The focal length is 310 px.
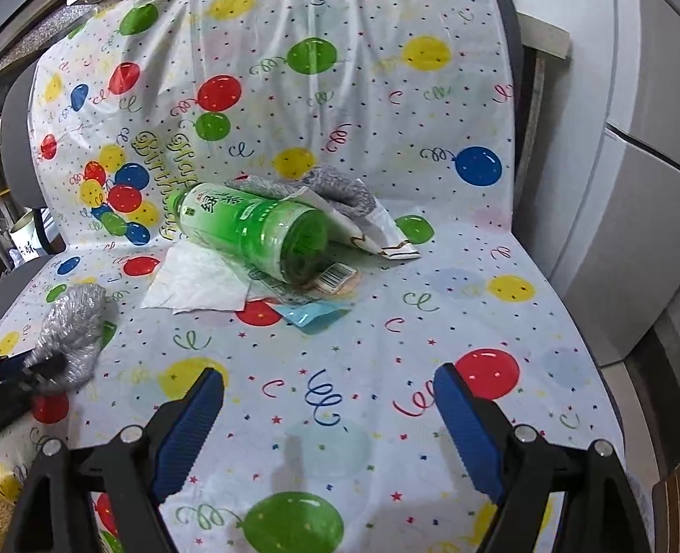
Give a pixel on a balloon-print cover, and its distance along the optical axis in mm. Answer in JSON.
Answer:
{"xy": [378, 305], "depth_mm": 248}

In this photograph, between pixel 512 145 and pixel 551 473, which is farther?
pixel 512 145

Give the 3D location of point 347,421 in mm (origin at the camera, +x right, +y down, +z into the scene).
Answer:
(5, 86, 171)

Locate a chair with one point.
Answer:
(506, 36)

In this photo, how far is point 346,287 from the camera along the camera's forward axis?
26.7 centimetres

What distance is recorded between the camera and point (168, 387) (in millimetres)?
180

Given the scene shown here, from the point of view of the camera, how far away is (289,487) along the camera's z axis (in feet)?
0.455

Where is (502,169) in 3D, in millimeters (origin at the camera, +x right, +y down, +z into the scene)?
(182, -121, 299)

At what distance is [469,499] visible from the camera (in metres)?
0.126

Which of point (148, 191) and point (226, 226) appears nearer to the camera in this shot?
point (226, 226)

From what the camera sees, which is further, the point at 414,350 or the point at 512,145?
the point at 512,145

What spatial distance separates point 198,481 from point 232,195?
0.240 meters

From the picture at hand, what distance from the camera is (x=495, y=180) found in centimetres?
30.7

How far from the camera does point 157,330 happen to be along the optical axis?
21.6 cm

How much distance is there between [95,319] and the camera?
0.208 metres

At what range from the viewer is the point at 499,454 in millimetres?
61

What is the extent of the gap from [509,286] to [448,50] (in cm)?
24.8

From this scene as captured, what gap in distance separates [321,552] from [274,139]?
35.7 centimetres

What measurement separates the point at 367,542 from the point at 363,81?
1.223ft
